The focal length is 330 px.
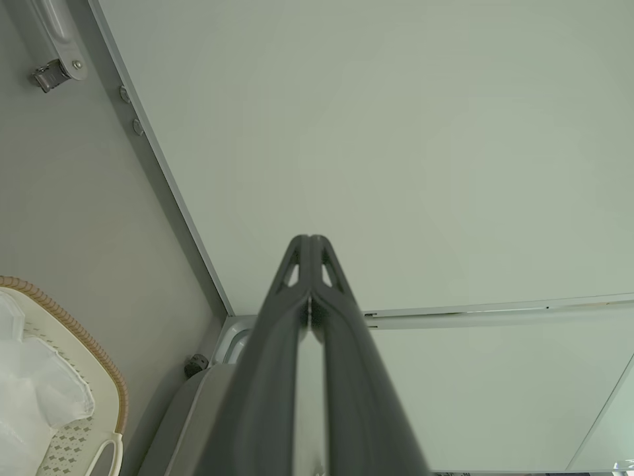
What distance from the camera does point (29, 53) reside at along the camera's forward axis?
1.526 feet

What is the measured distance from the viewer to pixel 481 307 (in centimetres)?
87.5

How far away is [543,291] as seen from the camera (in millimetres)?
825

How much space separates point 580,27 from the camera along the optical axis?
19.10 inches

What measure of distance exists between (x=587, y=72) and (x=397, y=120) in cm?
30.9

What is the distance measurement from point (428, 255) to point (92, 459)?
0.724 m

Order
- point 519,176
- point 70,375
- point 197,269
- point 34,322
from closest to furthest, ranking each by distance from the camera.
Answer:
point 34,322 < point 70,375 < point 519,176 < point 197,269

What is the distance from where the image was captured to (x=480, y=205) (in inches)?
27.39

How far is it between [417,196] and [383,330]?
438 mm

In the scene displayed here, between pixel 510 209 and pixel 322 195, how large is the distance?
399 mm

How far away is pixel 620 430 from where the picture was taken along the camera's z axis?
3.703 feet

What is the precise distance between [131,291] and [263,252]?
0.311 meters

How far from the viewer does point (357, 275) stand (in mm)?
839

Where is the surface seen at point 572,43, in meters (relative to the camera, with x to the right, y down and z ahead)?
(0.406, -0.308, 0.500)

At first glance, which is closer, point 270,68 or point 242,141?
point 270,68

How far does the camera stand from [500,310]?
87.7cm

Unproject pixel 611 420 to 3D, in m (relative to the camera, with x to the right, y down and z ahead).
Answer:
(0.997, 0.618, 1.097)

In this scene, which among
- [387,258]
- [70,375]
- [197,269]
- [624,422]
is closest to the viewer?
[70,375]

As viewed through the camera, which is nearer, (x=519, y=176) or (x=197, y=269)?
(x=519, y=176)

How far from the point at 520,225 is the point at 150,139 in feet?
2.689

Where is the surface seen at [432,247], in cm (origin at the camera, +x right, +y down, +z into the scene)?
(27.2, 2.2, 77.2)

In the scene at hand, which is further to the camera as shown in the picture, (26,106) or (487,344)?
(487,344)

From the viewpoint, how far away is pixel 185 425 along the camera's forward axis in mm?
627
